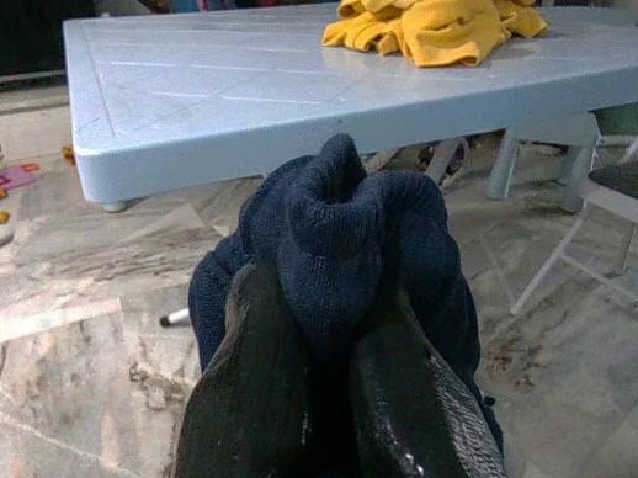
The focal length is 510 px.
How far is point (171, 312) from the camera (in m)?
1.293
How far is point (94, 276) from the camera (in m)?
1.431
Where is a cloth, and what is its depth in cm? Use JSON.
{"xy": [442, 12], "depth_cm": 53.5}
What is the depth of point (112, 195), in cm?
37.8
